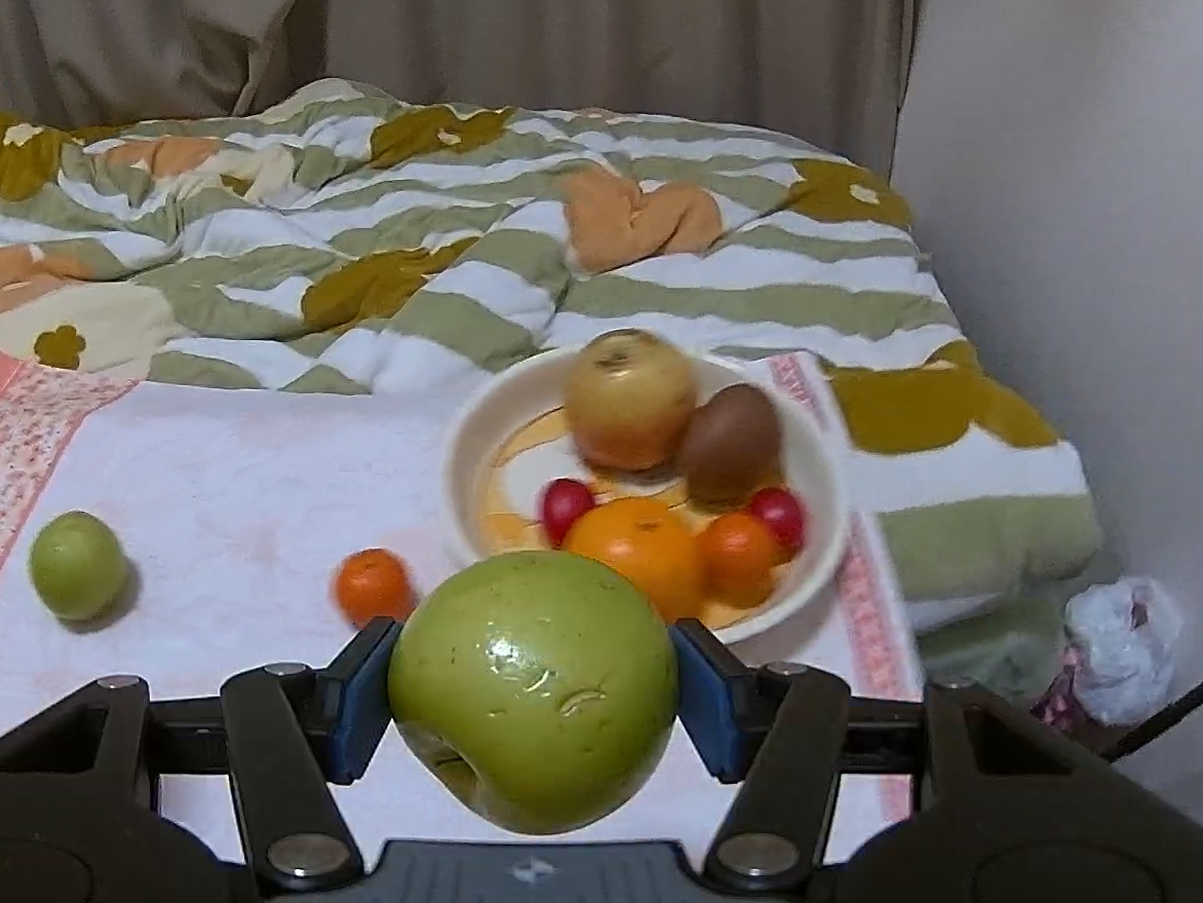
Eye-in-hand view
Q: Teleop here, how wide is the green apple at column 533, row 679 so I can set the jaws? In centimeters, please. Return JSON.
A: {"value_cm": 4.7}
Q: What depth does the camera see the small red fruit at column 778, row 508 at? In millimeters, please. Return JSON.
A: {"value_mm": 350}
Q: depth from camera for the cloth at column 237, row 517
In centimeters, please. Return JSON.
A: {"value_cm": 38.8}
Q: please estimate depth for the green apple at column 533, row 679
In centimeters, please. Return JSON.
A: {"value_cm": 11.0}
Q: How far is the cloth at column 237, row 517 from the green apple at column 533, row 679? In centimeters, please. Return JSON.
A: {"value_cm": 31.8}
